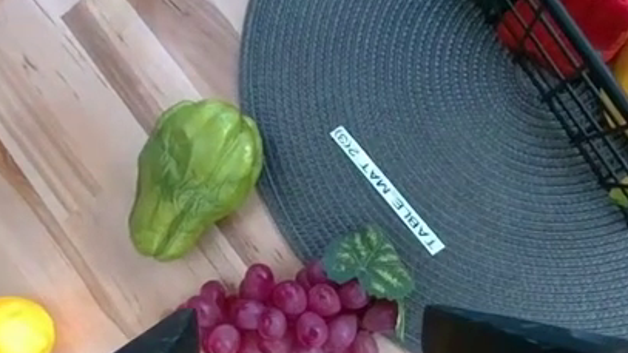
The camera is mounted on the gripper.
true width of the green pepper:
6.2 cm
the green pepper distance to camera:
26.8 cm
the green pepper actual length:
10.1 cm
